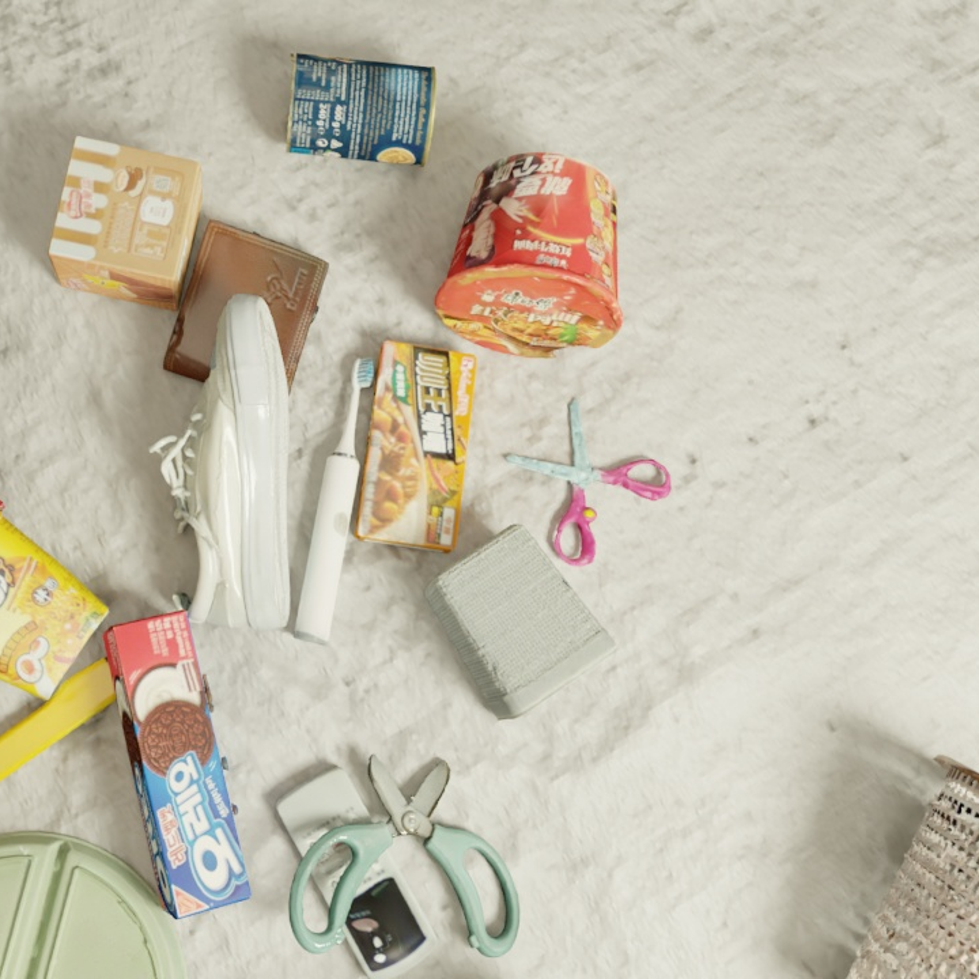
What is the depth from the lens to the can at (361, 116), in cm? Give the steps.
Edge pixels: (291, 103), (433, 117)
True size across the view ≈ 11.0 cm
Apparent size = sqrt((433 - 291)^2 + (117 - 103)^2) = 143 px
Focal length ≈ 1250 px
Depth = focal length * true size / apparent size = 1250 * 11.0 / 143 = 96.2 cm
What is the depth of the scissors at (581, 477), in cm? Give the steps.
Edge pixels: (556, 556), (661, 464)
True size across the view ≈ 10.8 cm
Apparent size = sqrt((661 - 556)^2 + (556 - 464)^2) = 140 px
Depth = focal length * true size / apparent size = 1250 * 10.8 / 140 = 96.4 cm
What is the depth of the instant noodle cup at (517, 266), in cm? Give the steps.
Edge pixels: (529, 153), (529, 357)
True size across the view ≈ 15.2 cm
Apparent size = 357 - 153 = 204 px
Depth = focal length * true size / apparent size = 1250 * 15.2 / 204 = 93.1 cm
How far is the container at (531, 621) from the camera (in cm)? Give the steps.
Edge pixels: (464, 557), (560, 688)
True size across the view ≈ 11.7 cm
Apparent size = sqrt((560 - 464)^2 + (688 - 557)^2) = 162 px
Depth = focal length * true size / apparent size = 1250 * 11.7 / 162 = 90.3 cm
